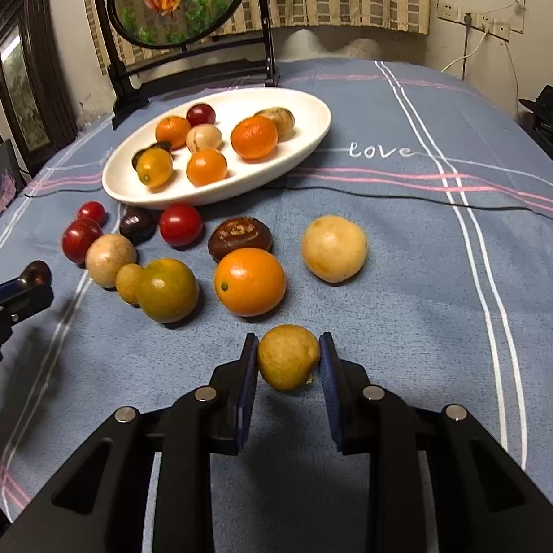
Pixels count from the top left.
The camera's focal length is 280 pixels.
the spot where the small orange fruit at pixel (250, 279) is: what camera-relative move (left/right, up/down, forward/back) gets the dark wrinkled fruit at pixel (235, 232) there? Give it in cm. Use signs: + is left and up and forward. -1.5, -2.9, -3.8
Relative to where the dark wrinkled fruit at pixel (235, 232) is, is the white plate at pixel (232, 105) closer to the lens or farther from it? farther
To reach where the white plate at pixel (232, 105) sits, must the red fruit at pixel (180, 222) move closer to the camera or farther from the camera? farther
Image question: is the dark wrinkled fruit at pixel (235, 232) up or down from the white plate at pixel (232, 105)? down
Ignoring left and right, is the red fruit at pixel (180, 222) up or down from the white plate at pixel (232, 105) in the picture? down
In this wrist photo, which way must the red fruit at pixel (180, 222) be shifted sideways to sit at the horizontal centre? right
In the robot's view, is the small orange fruit at pixel (250, 279) narrower than 8 cm? yes
